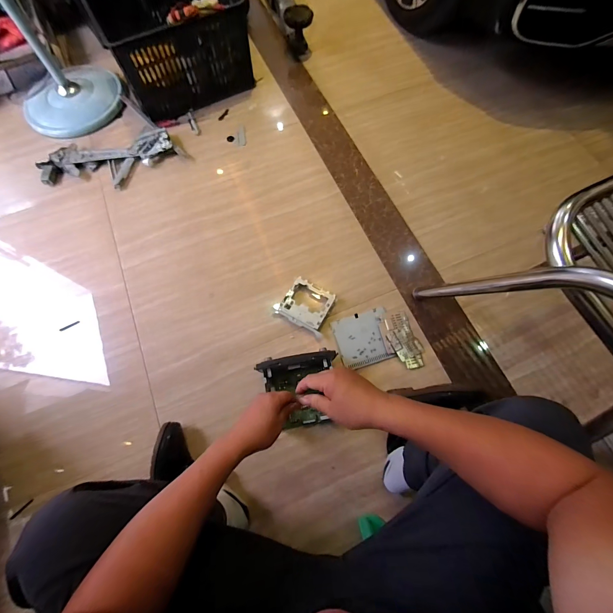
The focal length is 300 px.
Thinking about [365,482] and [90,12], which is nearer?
[365,482]

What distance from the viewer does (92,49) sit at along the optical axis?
1.435 m

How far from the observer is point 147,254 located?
101.6cm

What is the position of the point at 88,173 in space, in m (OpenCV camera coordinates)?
(-0.843, -0.513, 1.155)

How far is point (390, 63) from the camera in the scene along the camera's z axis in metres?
1.382

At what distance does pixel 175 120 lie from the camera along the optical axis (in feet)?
4.064

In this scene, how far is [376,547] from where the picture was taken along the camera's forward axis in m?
0.450

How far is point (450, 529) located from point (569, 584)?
196 mm

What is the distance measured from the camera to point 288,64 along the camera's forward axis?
1.397 m

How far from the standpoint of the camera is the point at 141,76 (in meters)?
1.096

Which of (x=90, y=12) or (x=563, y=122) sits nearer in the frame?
(x=90, y=12)

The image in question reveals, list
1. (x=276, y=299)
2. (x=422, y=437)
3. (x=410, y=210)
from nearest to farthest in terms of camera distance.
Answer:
(x=422, y=437), (x=276, y=299), (x=410, y=210)

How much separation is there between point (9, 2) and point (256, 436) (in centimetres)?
163.1

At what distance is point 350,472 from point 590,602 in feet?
2.107

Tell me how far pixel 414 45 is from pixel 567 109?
2.417 feet

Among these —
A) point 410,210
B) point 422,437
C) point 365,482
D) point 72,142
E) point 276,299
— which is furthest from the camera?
point 72,142

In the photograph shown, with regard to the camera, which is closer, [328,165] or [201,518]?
[201,518]

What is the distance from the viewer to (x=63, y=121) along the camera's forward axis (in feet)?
4.292

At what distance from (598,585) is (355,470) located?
2.101 ft

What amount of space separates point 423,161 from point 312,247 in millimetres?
566

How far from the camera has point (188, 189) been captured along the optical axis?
43.71 inches

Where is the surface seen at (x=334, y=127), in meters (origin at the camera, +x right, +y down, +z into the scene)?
(0.112, -0.722, 1.209)

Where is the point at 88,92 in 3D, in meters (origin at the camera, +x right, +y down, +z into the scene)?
(-0.943, -0.923, 1.291)
